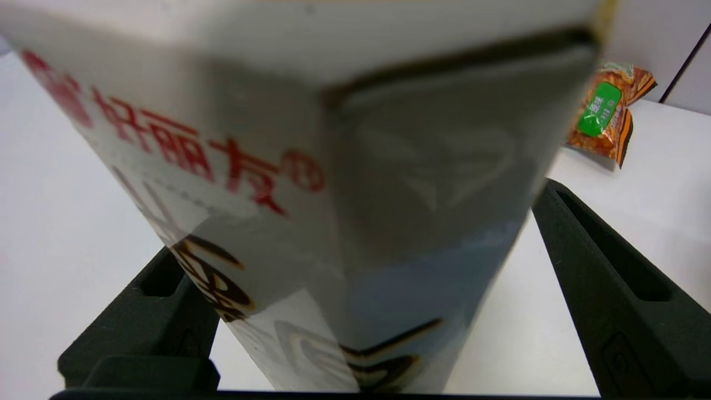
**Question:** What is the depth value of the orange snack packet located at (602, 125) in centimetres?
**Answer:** 26.0 cm

